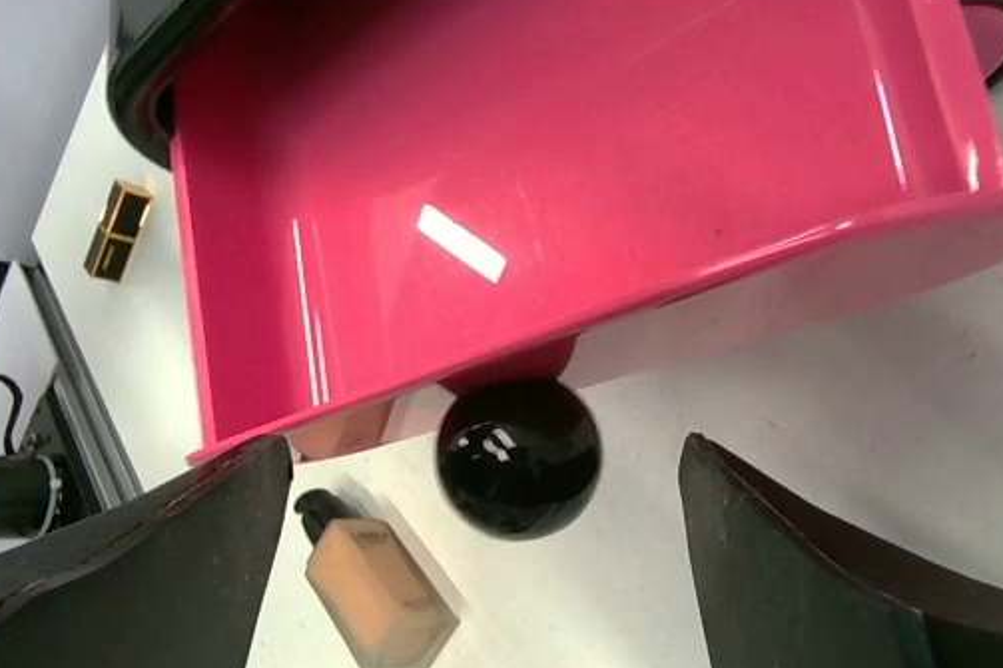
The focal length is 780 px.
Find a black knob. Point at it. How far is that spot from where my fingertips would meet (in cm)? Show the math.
Where the fingertips would meet: at (483, 455), depth ≈ 14.9 cm
Black knob: at (519, 441), depth ≈ 14.1 cm
Forward = object depth - fingertip depth = 14.1 - 14.9 = -0.8 cm
Right of the fingertips ≈ 0.7 cm
Down from the fingertips ≈ -0.3 cm
Total distance = √(forward² + right² + down²) = √((-0.8)² + 0.7² + (-0.3)²) = 1.1 cm
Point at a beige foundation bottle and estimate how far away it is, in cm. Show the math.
Location: (393, 621)
Edges: (323, 606), (409, 555)
Size in the image = √((409 - 323)² + (606 - 555)²) = 100 px
True size ≈ 4.2 cm
Distance = focal length · true size / size in the image = 780 · 4.2 / 100 = 32.8 cm
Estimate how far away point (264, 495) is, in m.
0.14
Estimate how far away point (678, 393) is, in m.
0.28
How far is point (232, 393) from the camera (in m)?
0.19
